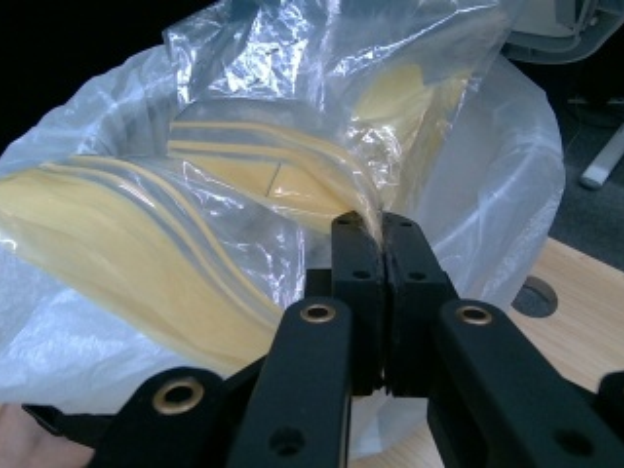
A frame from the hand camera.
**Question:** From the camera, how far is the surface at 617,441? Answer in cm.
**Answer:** Approx. 4.6 cm.

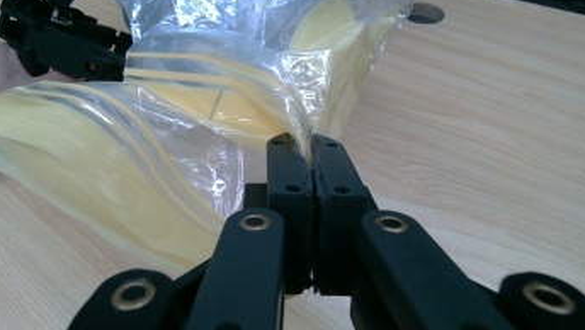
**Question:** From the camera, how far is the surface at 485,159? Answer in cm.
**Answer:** Approx. 29.8 cm.

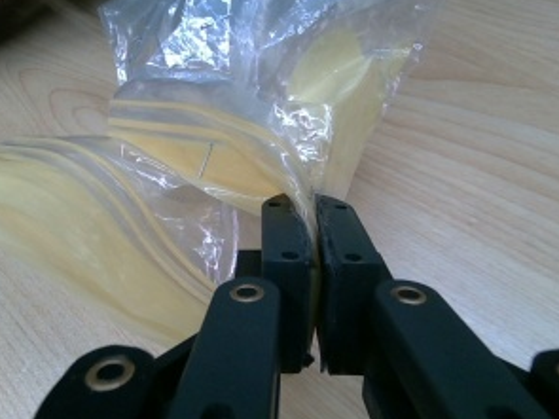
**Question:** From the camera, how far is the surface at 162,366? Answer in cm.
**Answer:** Approx. 6.0 cm.

